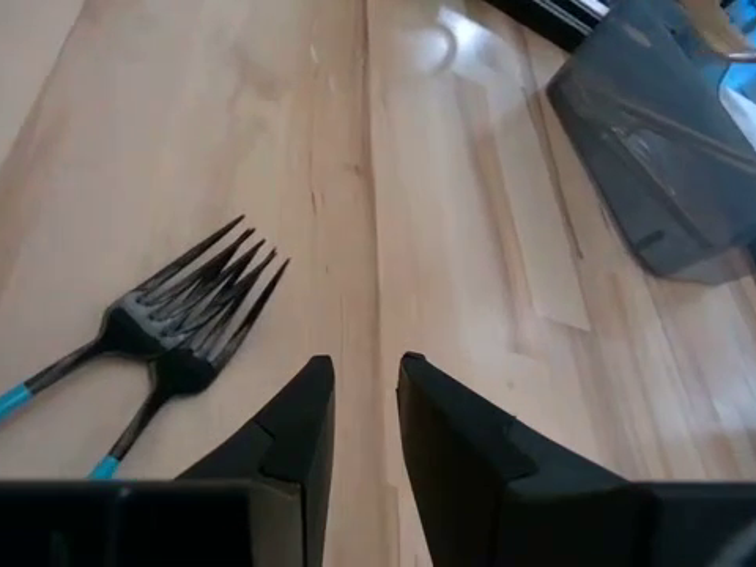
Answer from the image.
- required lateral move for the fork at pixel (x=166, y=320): left
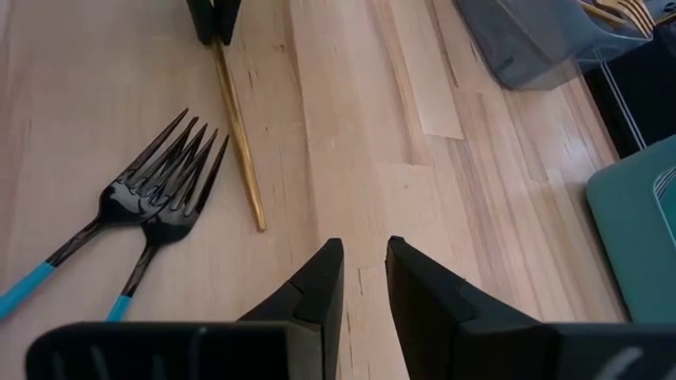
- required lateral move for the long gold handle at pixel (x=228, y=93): left
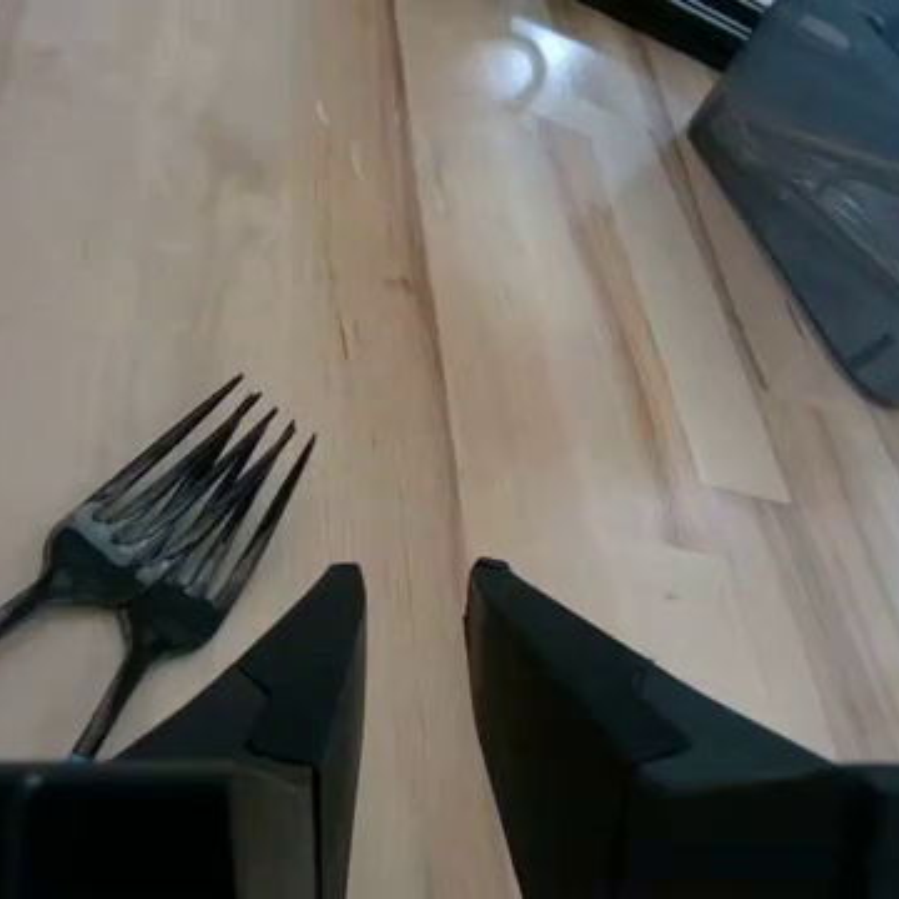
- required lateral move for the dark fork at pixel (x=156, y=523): left
